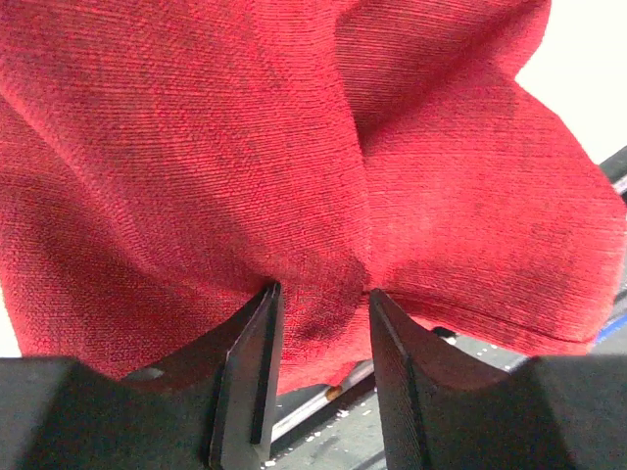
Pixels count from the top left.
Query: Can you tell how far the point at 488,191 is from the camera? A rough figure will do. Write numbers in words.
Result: thirteen centimetres
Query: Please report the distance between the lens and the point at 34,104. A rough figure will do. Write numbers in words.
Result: eleven centimetres
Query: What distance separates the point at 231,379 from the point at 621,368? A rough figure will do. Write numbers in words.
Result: six centimetres
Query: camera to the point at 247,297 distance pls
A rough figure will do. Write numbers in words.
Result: fifteen centimetres
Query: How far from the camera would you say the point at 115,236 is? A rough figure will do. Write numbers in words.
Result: thirteen centimetres
